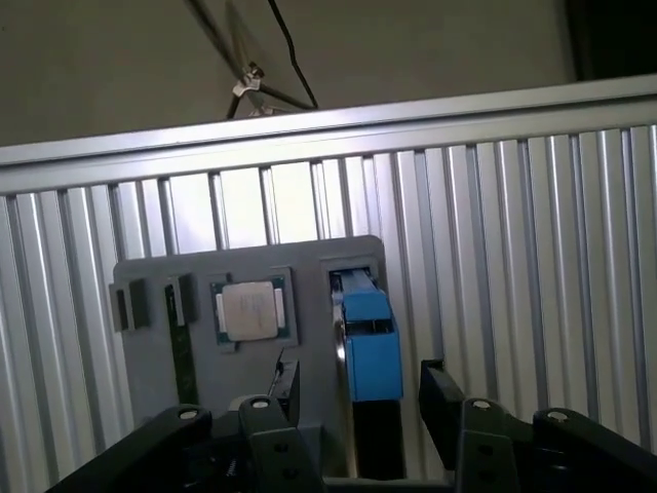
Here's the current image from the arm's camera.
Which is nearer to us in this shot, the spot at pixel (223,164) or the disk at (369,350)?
The disk at (369,350).
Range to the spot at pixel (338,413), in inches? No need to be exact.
~12 inches.
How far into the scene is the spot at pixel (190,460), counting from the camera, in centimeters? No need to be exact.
~10 centimeters.
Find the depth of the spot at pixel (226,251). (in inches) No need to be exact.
~12 inches.
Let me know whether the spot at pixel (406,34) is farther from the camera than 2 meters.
No.
